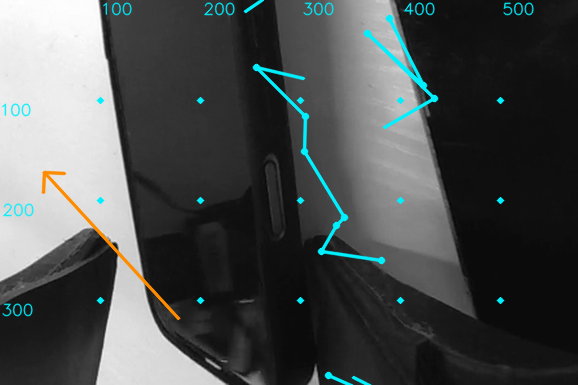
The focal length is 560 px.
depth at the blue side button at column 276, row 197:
5.0 inches.
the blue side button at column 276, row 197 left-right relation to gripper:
Right.
